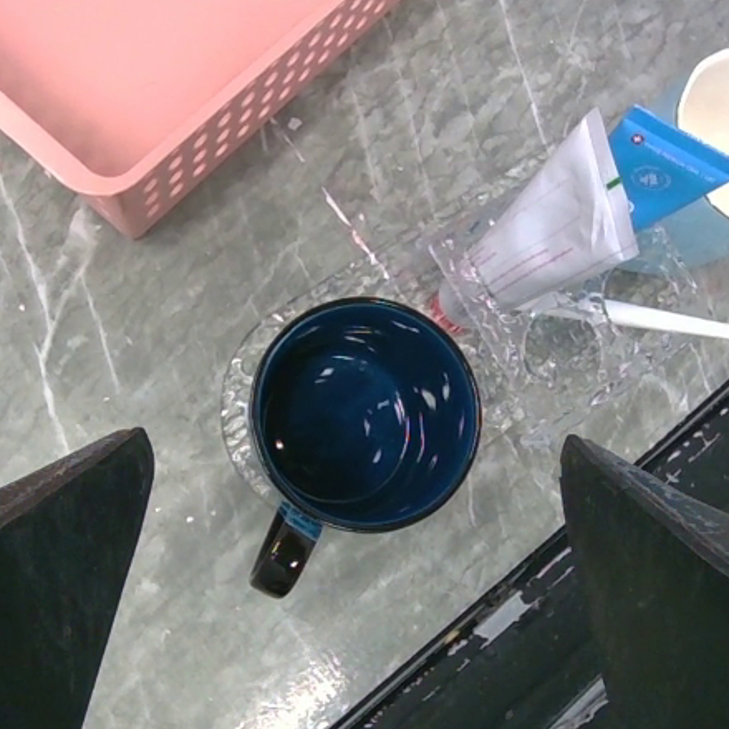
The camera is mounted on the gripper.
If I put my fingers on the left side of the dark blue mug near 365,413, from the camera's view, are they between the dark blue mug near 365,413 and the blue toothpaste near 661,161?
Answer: No.
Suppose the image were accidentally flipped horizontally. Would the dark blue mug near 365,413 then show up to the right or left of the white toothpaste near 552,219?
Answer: Right.
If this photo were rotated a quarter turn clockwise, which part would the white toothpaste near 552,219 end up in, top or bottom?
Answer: Bottom.
